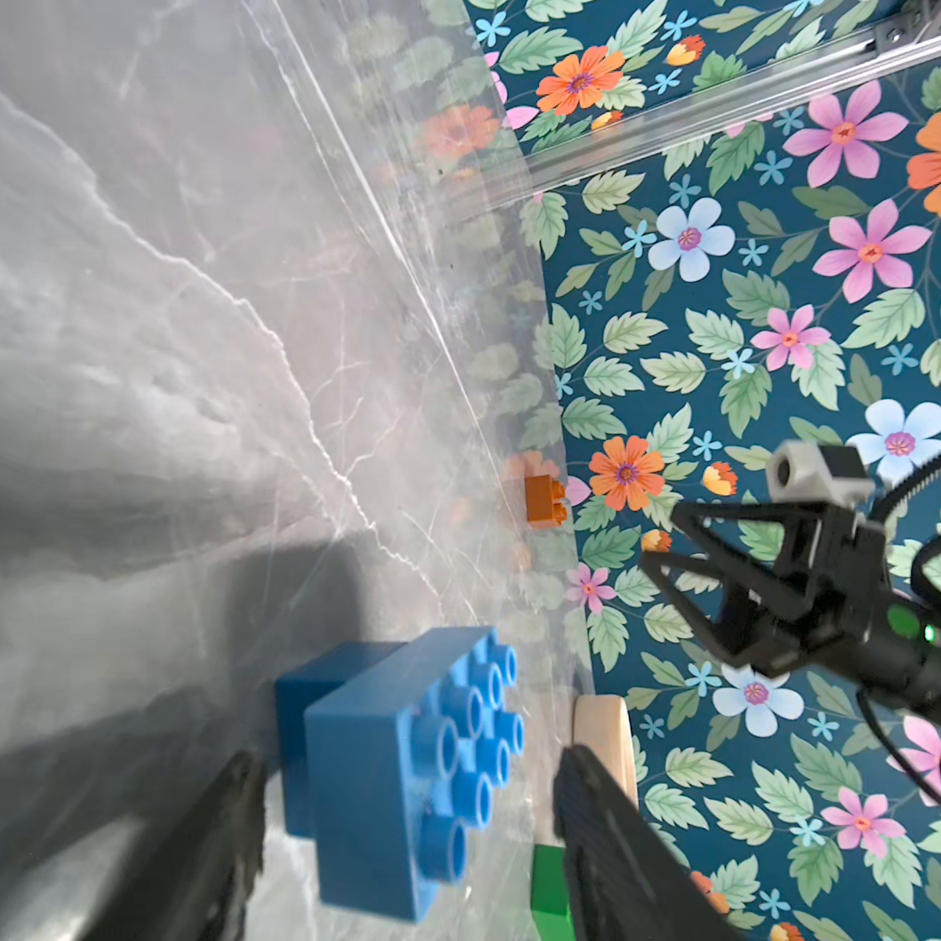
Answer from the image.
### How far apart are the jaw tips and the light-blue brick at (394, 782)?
0.015 metres.

